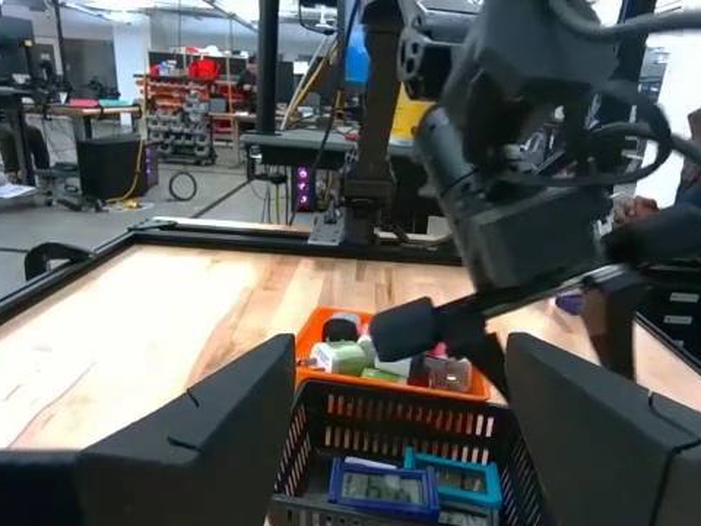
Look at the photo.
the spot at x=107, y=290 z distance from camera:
23.1 inches.
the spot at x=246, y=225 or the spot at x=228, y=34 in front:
The spot at x=246, y=225.
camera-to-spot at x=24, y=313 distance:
20.4 inches.
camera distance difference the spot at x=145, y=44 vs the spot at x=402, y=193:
124.2 inches.
